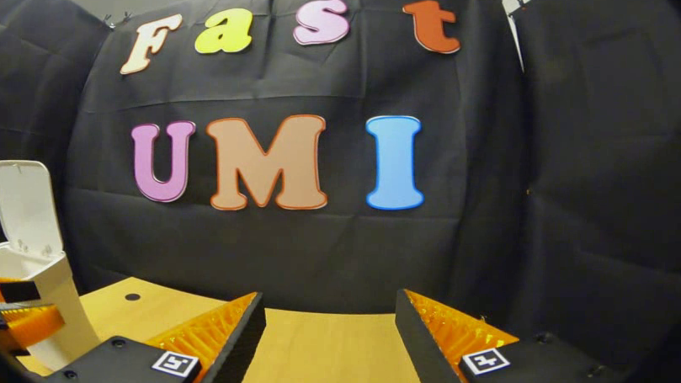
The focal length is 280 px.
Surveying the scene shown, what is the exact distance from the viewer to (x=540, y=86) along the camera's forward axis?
67.0 cm

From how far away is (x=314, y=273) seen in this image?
0.774 m

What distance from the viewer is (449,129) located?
773 mm

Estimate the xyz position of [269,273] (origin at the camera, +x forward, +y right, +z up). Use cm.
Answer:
(77.8, -20.8, -27.6)

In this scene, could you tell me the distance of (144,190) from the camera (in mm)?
792

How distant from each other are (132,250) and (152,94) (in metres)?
0.667

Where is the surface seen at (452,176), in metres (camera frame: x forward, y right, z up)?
(0.764, 0.327, 0.052)

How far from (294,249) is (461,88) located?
0.765m

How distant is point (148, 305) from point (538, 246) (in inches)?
47.99

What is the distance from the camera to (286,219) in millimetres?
775

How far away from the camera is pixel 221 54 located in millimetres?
810

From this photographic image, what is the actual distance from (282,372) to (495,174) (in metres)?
0.818

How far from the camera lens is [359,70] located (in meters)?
0.776

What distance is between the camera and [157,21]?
0.808 m

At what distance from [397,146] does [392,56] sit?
33.8 cm

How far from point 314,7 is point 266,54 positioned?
290mm

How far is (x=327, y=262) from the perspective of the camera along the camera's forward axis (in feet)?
2.536

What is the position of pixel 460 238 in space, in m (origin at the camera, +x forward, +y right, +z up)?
(0.766, 0.359, -0.156)
